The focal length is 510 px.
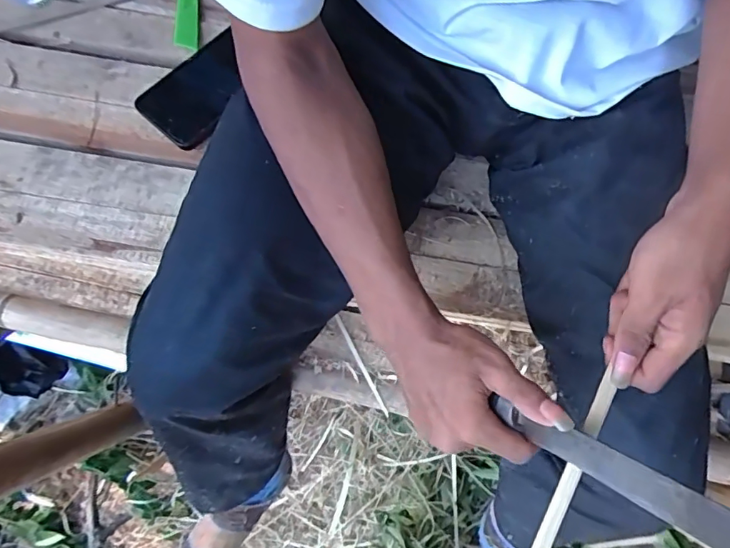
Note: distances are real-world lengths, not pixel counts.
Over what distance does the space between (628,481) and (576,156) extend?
0.24 metres

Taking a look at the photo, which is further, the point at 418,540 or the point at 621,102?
the point at 418,540

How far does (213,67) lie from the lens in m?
0.53

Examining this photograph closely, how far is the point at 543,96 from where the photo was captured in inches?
14.73

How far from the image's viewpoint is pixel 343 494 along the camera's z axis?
108.1cm

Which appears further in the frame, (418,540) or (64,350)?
(418,540)

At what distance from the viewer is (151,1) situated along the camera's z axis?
0.58 m

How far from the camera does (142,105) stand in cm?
52.5

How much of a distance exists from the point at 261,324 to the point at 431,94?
229 millimetres

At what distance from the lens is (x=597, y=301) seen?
0.39 meters

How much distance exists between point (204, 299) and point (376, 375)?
23.2 cm

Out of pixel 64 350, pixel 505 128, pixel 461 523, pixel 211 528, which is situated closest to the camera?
pixel 505 128

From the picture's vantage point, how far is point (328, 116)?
0.35 meters

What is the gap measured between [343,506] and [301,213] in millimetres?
852

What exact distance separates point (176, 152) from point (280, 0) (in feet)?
0.88

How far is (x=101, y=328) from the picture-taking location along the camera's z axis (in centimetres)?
61.8

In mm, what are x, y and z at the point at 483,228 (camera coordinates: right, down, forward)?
(118, -46, 489)

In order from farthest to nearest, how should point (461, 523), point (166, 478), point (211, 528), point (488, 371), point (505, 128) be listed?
point (166, 478)
point (461, 523)
point (211, 528)
point (505, 128)
point (488, 371)

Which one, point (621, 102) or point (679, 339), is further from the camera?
point (621, 102)

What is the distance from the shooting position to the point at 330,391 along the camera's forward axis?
58.2cm

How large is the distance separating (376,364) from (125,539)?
0.95 m

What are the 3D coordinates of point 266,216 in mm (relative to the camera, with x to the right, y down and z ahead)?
(-71, -44, 390)

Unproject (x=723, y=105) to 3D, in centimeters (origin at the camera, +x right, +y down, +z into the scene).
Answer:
(22.7, -10.7, 29.6)
